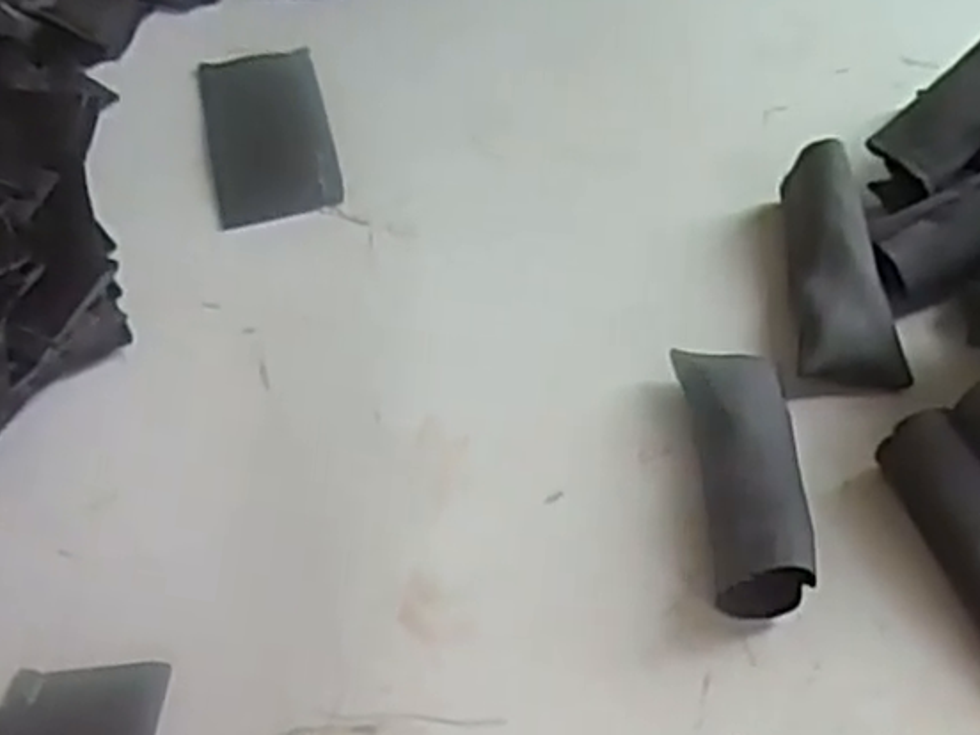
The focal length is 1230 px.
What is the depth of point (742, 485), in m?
0.420
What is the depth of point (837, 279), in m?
0.470
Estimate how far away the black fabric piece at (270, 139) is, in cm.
57.7
